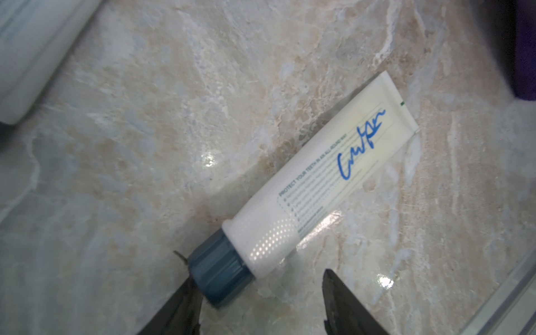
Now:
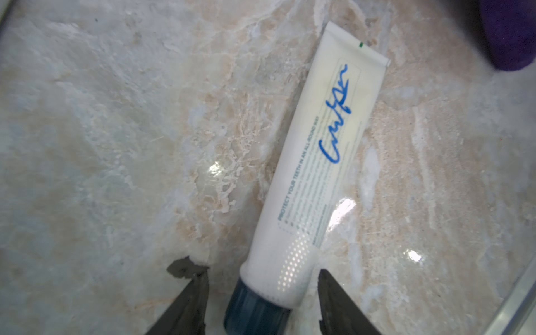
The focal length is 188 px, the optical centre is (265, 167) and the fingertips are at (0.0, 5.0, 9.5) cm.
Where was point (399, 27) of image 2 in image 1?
[449, 44]
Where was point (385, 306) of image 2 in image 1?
[411, 268]
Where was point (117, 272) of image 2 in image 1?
[205, 186]
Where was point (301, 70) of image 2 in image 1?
[372, 57]
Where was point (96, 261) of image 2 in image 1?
[189, 172]
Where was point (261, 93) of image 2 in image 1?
[339, 67]
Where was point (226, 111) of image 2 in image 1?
[310, 74]
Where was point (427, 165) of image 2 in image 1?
[456, 162]
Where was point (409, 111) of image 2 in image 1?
[448, 114]
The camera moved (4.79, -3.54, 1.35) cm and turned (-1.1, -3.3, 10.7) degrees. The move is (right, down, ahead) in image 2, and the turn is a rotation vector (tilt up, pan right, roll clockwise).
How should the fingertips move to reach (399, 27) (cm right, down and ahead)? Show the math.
In image 1: (449, 44)
Lens distortion: small
Corrected for the turn = (449, 44) rotated by (1.1, 3.3, -10.7) degrees = (445, -4)
Shift in x = 445 − 399 = 46 px
Pixels from centre = 445 − 265 = 180 px
Depth = (focal length × move right − pixels from centre × move ahead) ÷ shift = (188 × 4.79 − 180 × 1.35) ÷ 46 = (900.52 − 243) ÷ 46 = 657.52 ÷ 46 = 14.3 cm
Right of the camera ≈ 10.3 cm
Down from the camera ≈ -10.1 cm
Offset = (right, down, depth) − fingertips = (10.3, -10.1, 14.3) − (0.0, 5.0, 9.5) = (10.3, -15.1, 4.8) cm
Would closing now pinch that exact spot? no
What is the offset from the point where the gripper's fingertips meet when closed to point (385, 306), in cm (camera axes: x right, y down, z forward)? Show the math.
In image 1: (411, 268)
Lens distortion: small
Corrected for the turn = (411, 268) rotated by (1.1, 3.3, -10.7) degrees = (445, 237)
Shift in y = 237 − 306 = -69 px
Pixels from centre = 237 − 167 = 70 px
Depth = (focal length × move down − pixels from centre × move ahead) ÷ shift = (188 × (-3.54) − 70 × 1.35) ÷ (-69) = (-665.52 − 94.5) ÷ (-69) = -760.02 ÷ (-69) = 11.0 cm
Right of the camera ≈ 7.1 cm
Down from the camera ≈ 7.6 cm
Offset = (right, down, depth) − fingertips = (7.1, 7.6, 11.0) − (0.0, 5.0, 9.5) = (7.1, 2.6, 1.5) cm
Would closing now pinch that exact spot? no
